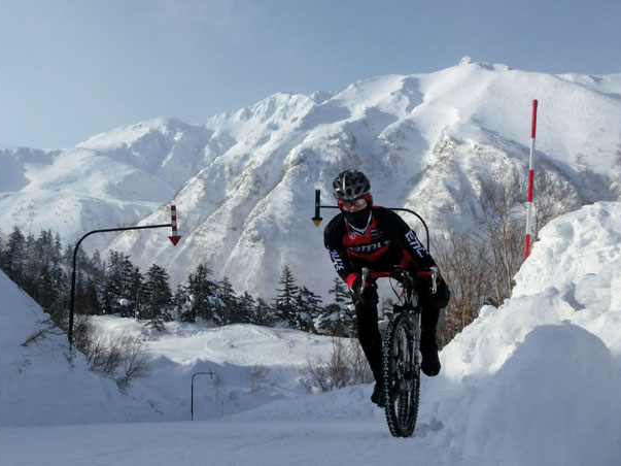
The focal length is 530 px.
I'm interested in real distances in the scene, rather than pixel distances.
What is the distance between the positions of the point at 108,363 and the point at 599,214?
121 ft

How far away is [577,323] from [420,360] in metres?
2.41

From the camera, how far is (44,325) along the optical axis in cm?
1545

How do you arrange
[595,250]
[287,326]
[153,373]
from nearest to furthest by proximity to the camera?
[595,250], [153,373], [287,326]

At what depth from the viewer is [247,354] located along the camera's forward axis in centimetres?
6140

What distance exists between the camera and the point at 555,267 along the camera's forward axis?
10813mm

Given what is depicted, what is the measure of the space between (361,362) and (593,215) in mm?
29747

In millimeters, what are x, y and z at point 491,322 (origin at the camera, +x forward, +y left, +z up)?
(7465, -2578, -1267)

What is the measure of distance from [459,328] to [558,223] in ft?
50.4

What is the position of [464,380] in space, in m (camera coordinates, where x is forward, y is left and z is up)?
(6.75, -1.99, -1.90)

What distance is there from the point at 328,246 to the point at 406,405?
171cm

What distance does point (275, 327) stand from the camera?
74764 mm

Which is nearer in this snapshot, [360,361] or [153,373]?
[360,361]

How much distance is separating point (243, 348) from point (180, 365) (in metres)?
12.0

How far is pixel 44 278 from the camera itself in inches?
2711

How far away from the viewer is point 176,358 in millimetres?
56605

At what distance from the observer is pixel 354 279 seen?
197 inches

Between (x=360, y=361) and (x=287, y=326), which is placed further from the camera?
(x=287, y=326)

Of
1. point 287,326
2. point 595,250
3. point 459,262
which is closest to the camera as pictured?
point 595,250

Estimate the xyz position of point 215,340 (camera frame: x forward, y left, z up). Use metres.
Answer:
(65.53, 11.81, -13.42)

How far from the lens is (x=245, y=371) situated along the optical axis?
53.7 metres

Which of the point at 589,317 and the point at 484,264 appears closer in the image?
the point at 589,317

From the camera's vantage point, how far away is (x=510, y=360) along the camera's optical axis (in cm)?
420
